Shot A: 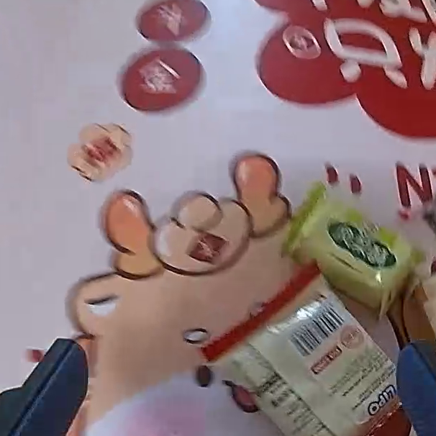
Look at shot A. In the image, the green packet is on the right.
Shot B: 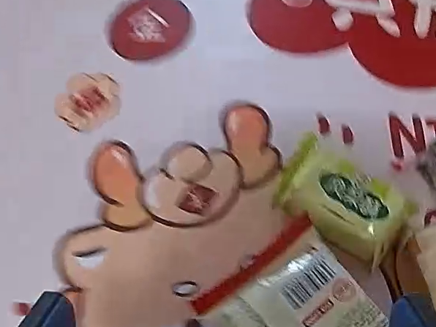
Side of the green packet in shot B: right.
